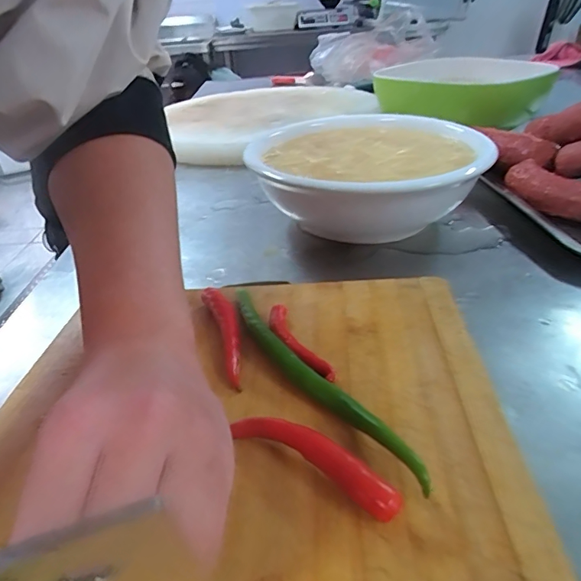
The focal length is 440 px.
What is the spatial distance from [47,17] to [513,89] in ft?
1.799

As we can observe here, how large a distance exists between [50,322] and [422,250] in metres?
2.313

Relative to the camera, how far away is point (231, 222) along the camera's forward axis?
50.1cm

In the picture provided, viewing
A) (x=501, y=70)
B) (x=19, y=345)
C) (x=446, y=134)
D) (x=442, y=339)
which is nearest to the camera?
(x=442, y=339)

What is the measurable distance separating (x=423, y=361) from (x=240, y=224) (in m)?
0.299

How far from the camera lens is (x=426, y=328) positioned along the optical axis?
27.7 cm

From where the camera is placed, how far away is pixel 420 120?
0.507 m

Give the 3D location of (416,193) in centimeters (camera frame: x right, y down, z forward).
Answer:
(10.0, -7.7, 34.8)

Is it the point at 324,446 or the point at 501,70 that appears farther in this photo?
the point at 501,70

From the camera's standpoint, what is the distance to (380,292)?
0.316 metres

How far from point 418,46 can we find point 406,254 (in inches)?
31.02

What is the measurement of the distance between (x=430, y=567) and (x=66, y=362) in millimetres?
243

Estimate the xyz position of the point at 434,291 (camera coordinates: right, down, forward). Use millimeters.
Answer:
(101, 1, 307)

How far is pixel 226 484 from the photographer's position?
0.192 m

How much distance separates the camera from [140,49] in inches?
10.87

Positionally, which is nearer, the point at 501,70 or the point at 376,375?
the point at 376,375

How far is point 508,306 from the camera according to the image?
32.8cm

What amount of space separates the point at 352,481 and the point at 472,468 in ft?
0.183

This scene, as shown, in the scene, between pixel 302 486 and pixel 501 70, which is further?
pixel 501 70

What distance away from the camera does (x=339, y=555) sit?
0.170 m

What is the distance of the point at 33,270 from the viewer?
7.454ft

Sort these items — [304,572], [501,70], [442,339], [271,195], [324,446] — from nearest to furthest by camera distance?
[304,572], [324,446], [442,339], [271,195], [501,70]

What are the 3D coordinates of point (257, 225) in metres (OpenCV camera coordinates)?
(-0.037, -0.072, 0.487)
